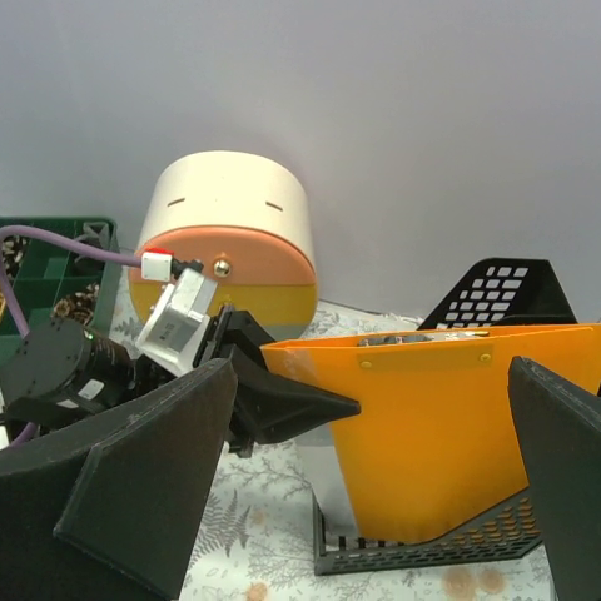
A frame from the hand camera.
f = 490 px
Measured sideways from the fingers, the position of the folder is 48 mm to the right.
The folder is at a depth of 429 mm.
